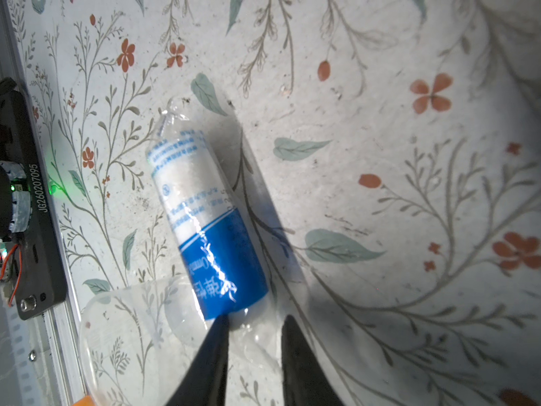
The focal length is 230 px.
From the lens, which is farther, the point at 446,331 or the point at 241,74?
the point at 241,74

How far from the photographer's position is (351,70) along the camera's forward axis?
98mm

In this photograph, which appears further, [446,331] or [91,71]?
[91,71]

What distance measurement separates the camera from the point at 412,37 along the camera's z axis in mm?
90

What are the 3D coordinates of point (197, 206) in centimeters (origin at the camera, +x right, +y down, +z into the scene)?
(-2.9, 0.1, 8.8)

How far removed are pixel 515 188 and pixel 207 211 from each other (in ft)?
0.351

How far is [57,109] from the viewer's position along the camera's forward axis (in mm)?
181

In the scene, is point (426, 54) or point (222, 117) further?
point (222, 117)

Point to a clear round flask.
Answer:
(129,326)

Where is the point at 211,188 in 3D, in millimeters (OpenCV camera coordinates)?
(-25, -6, 91)

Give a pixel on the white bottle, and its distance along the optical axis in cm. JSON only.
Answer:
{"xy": [199, 210], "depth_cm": 8.8}

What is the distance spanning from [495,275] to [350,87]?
83mm

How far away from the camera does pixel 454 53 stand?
3.36 inches

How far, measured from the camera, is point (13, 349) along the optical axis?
217 millimetres

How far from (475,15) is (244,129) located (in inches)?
3.75

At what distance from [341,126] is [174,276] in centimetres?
12.3

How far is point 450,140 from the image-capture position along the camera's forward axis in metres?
0.087

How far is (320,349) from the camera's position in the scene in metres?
0.107

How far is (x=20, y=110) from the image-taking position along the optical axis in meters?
0.198
